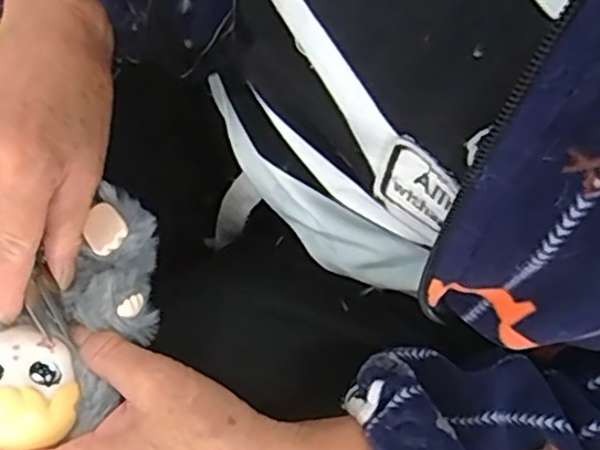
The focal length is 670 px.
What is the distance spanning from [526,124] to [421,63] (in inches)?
1.87

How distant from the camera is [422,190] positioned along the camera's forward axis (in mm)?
230

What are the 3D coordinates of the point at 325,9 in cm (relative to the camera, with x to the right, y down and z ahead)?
(0.7, -7.1, 23.8)

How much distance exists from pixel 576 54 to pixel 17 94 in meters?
0.206

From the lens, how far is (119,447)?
262 millimetres

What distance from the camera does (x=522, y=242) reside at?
204mm

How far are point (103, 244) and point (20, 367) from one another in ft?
0.213

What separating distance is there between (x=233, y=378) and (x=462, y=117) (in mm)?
189

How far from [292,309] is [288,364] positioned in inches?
1.25

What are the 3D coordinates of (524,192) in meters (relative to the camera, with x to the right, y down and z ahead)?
(0.061, -0.008, 0.195)

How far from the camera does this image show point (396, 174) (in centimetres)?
23.6

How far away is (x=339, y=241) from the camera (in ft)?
1.100

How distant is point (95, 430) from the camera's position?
273mm

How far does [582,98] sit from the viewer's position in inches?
7.06

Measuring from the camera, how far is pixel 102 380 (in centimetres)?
28.4

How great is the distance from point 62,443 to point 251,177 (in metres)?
0.161

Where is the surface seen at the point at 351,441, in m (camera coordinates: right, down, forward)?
(0.021, 0.089, 0.270)

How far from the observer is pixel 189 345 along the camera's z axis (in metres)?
0.355
